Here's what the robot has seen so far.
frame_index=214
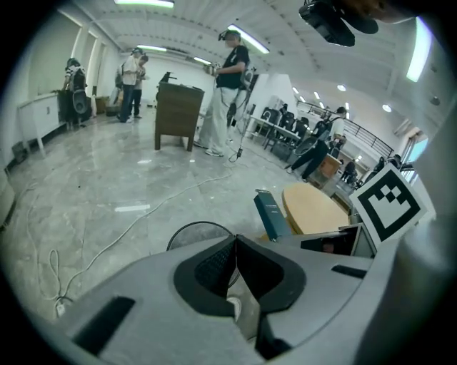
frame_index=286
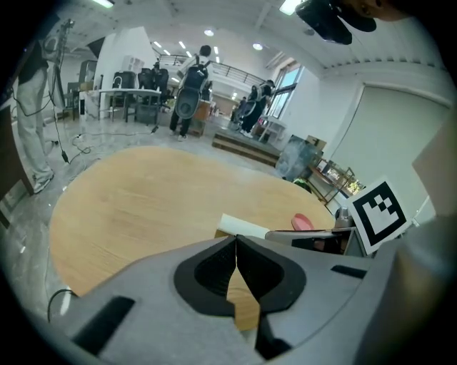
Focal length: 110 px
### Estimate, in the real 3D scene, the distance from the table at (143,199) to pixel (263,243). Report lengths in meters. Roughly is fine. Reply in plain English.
distance from the table at (143,199) to pixel (263,243) is roughly 0.2 metres

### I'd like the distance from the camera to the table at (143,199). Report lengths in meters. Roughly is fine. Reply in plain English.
The z-distance from the camera to the table at (143,199) is 0.2 metres.

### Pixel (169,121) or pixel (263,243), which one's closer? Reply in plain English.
Weighing pixel (263,243) against pixel (169,121) for camera distance, the nearer is pixel (263,243).

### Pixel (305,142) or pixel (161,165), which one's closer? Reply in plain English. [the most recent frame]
Between pixel (305,142) and pixel (161,165), the nearer to the camera turns out to be pixel (161,165).

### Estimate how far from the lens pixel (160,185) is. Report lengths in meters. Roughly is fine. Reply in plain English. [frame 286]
Pixel (160,185) sits 0.2 metres from the camera.

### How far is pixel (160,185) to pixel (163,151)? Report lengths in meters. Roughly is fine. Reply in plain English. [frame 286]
In the real scene, pixel (160,185) and pixel (163,151) are separated by 0.2 metres, point to point.

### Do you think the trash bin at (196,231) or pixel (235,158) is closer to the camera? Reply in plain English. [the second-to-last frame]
Of the trash bin at (196,231) and pixel (235,158), the lower depth value goes to the trash bin at (196,231).

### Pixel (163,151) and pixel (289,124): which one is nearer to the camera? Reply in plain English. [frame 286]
When pixel (163,151) and pixel (289,124) are compared by distance to the camera, the closer is pixel (163,151).

